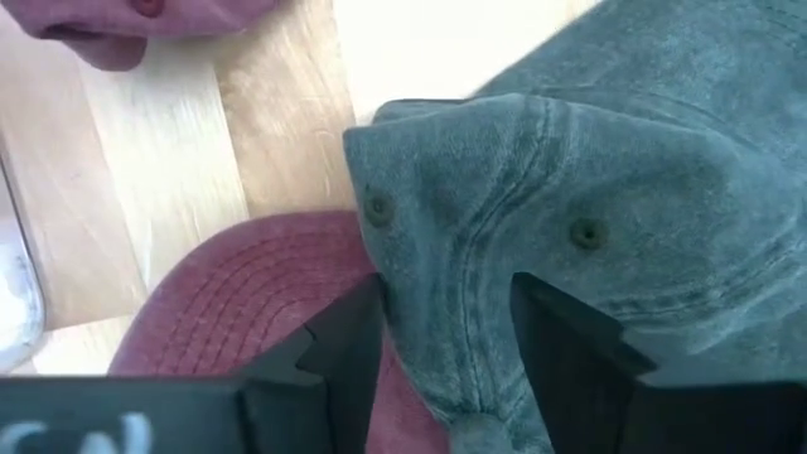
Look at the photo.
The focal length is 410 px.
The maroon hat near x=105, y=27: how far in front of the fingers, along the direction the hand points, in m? 0.020 metres forward.
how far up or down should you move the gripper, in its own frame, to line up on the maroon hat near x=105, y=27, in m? Move 0.067 metres up.
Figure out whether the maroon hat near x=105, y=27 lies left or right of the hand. left
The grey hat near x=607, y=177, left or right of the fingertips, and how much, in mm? Should be 41 millimetres to the right.
